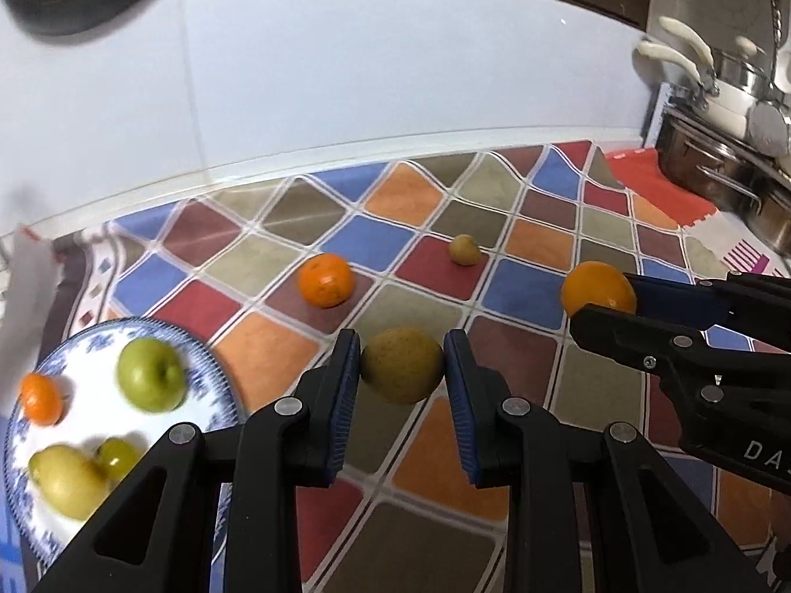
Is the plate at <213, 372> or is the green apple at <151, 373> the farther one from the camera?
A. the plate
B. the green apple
A
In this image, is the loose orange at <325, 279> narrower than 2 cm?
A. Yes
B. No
B
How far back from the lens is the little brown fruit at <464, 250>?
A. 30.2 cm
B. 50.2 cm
A
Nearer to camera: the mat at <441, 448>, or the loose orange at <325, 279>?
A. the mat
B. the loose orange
A
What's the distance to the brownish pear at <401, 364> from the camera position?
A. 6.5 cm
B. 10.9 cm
B
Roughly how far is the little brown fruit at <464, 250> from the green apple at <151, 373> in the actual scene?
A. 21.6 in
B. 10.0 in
B
